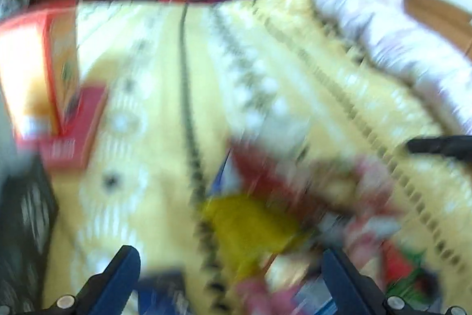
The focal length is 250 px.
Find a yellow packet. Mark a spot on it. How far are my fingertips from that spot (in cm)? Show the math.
Where the fingertips would meet: at (228, 251), depth ≈ 13.1 cm
Yellow packet: at (248, 228), depth ≈ 19.9 cm
Forward = object depth - fingertip depth = 19.9 - 13.1 = 6.8 cm
Right of the fingertips ≈ 1.6 cm
Down from the fingertips ≈ 0.0 cm
Distance = √(forward² + right² + down²) = √(6.8² + 1.6² + 0.0²) = 7.0 cm
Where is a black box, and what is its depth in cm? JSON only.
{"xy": [20, 236], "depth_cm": 12.6}
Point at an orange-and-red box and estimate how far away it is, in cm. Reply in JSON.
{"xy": [40, 69], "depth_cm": 17.6}
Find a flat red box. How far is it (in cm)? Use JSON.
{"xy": [73, 131], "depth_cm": 24.1}
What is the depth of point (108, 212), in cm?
19.8
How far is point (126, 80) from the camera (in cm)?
34.8
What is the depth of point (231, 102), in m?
0.372
